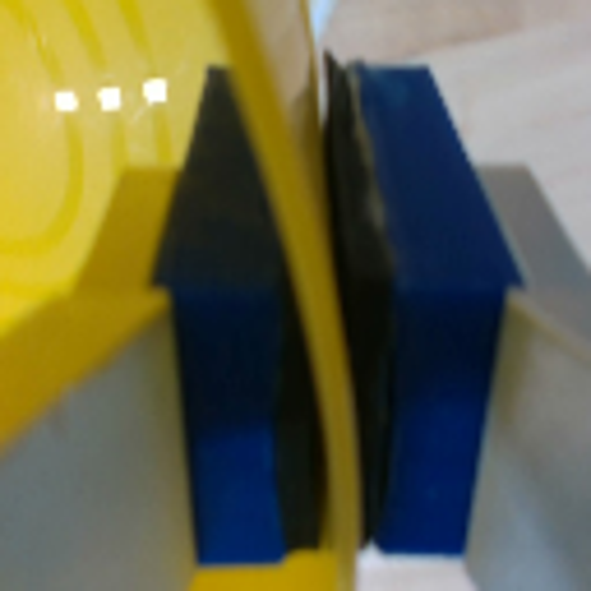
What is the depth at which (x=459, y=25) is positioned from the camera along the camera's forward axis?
0.904 ft

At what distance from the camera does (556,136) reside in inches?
11.54

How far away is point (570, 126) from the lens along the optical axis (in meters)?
0.291

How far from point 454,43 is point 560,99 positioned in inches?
2.29

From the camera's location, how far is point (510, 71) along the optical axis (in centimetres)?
28.3

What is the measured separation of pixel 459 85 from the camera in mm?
286

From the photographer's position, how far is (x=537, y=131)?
293 millimetres

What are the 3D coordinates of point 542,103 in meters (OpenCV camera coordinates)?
(0.123, -0.071, 0.287)

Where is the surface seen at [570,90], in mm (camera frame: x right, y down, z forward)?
(135, -75, 284)

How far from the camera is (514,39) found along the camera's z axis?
0.908 ft

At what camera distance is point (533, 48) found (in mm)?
278

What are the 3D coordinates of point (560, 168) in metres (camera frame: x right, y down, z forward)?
(0.138, -0.049, 0.299)

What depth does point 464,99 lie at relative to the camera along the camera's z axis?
0.289 metres
